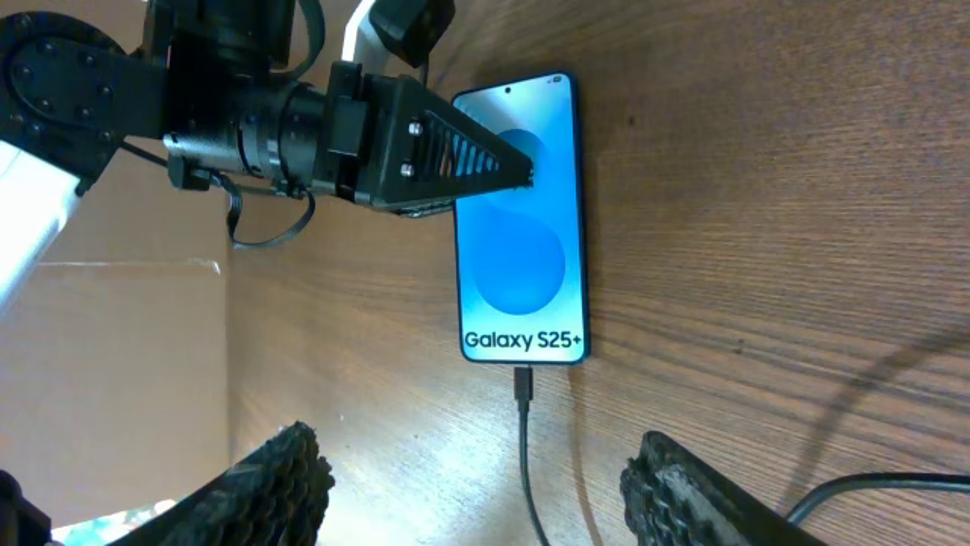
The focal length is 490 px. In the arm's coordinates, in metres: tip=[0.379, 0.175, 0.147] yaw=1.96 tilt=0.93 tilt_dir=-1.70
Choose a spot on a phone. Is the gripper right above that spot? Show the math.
Phone: at (520, 240)
Where the gripper would land: (776, 355)
Gap right in the picture ~ -0.126 m
Gap up in the picture ~ 0.049 m
Picture right, in the arm's axes = (cos(yaw), sin(yaw)) = (cos(1.96), sin(1.96)) = (-0.379, 0.925)
Picture up, in the arm's axes = (-sin(yaw), cos(yaw)) = (-0.925, -0.379)
Move = gap right * picture right + gap up * picture up = -0.126 * (-0.379, 0.925) + 0.049 * (-0.925, -0.379) = (0.002, -0.135) m
Goal = tip + move = (0.379, 0.175) + (0.002, -0.135) = (0.381, 0.040) m
Distance to move = sqrt(0.002**2 + (-0.135)**2) = 0.135 m
Lined up (within 0.02 m)? 0.135 >= 0.02, so no
